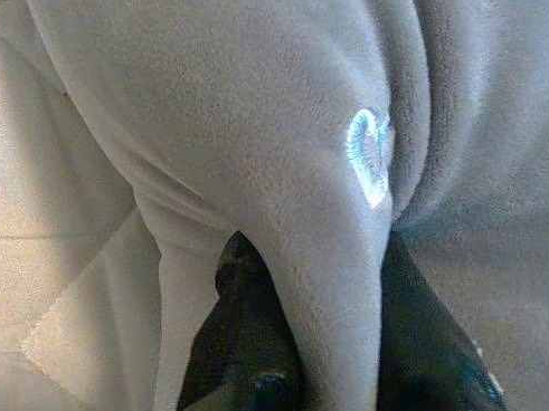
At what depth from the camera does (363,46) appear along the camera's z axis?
2.75 inches

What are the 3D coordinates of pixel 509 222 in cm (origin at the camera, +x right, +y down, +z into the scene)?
(4.7, 0.4, 9.1)

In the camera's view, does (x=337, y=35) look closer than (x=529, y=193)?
Yes

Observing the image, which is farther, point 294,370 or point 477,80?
point 477,80

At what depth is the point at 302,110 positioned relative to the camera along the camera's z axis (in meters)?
0.061

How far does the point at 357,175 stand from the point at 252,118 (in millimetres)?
16

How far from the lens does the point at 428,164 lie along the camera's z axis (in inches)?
3.23

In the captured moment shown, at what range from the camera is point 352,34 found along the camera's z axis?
6.9cm

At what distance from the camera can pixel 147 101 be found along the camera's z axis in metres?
0.073

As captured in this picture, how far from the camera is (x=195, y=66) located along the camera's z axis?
0.216ft

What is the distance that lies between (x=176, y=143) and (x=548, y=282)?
78mm

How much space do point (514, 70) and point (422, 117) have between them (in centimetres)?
2.5

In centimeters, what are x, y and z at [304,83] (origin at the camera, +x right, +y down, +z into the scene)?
(0.4, -1.7, 6.2)

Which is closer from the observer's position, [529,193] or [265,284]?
[265,284]

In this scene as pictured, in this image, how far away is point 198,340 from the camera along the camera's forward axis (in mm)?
62

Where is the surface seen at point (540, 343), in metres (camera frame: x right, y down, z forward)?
(0.052, 0.027, 0.087)

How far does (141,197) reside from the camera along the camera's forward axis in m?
0.127

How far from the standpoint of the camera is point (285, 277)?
58mm

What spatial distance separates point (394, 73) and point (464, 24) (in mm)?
19

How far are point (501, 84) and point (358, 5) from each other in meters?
0.033

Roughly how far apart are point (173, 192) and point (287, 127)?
4.8 centimetres
